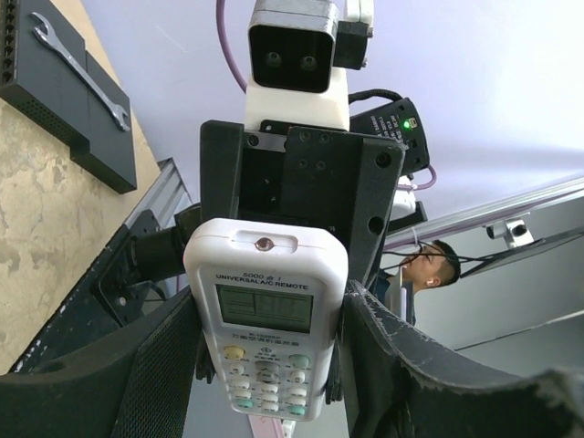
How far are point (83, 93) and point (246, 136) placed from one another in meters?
0.35

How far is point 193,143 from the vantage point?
74.0cm

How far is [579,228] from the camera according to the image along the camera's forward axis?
0.72m

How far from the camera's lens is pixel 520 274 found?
290.1cm

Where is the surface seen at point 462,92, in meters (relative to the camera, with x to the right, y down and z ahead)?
(0.308, -0.229, 0.704)

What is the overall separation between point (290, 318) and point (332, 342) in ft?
0.07

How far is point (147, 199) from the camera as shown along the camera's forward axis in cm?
60.6

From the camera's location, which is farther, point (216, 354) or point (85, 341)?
point (85, 341)

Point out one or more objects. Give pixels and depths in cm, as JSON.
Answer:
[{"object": "black plate", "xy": [109, 155], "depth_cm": 48.3}]

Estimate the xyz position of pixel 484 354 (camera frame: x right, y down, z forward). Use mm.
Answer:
(1586, 1118, 3187)

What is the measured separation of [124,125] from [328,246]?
507 mm

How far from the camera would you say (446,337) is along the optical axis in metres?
3.19

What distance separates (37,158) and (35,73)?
0.08m

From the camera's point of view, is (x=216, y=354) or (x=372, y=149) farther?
(x=372, y=149)

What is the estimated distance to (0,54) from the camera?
14.65 inches

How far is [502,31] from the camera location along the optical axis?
0.66m

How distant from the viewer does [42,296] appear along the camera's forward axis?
13.54 inches

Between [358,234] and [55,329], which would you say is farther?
[55,329]
